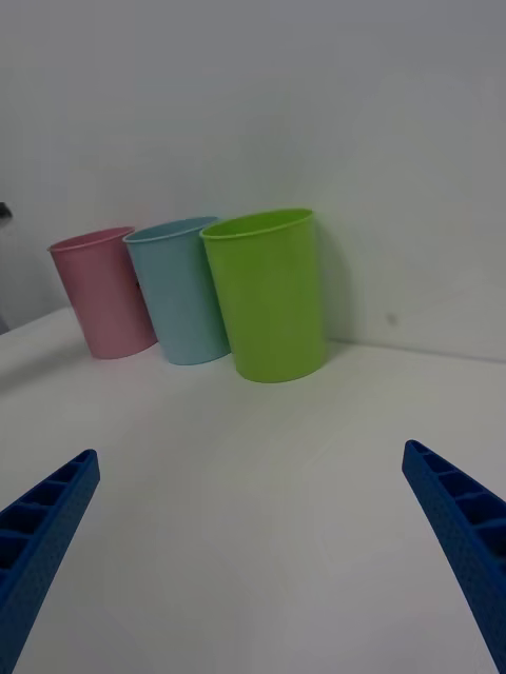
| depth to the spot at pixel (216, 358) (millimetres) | 696 |
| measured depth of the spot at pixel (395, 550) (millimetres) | 335 |
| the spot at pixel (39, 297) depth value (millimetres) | 1247 |
